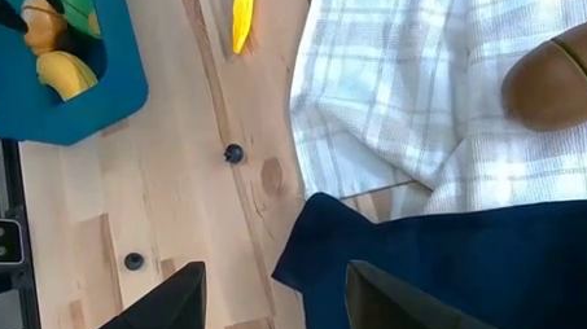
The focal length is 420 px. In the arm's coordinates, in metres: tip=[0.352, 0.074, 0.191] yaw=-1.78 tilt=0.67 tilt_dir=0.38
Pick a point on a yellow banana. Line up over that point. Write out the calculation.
Yellow banana: pixel (65, 71)
Spot straight below the gripper: (370, 281)
Error right in the image ~ -0.247 m
Error up in the image ~ 0.183 m
Image right, in the arm's axes = (cos(yaw), sin(yaw)) = (cos(-1.78), sin(-1.78)) = (-0.208, -0.978)
Image up, in the arm's axes = (-sin(yaw), cos(yaw)) = (0.978, -0.208)
Move = error right * image right + error up * image up = -0.247 * (-0.208, -0.978) + 0.183 * (0.978, -0.208) = (0.230, 0.204) m
Target = tip + move = (0.352, 0.074) + (0.230, 0.204) = (0.582, 0.278) m
Distance to move = sqrt(0.230**2 + 0.204**2) = 0.307 m
Lined up already (within 0.02 m)? 0.307 >= 0.02, so no
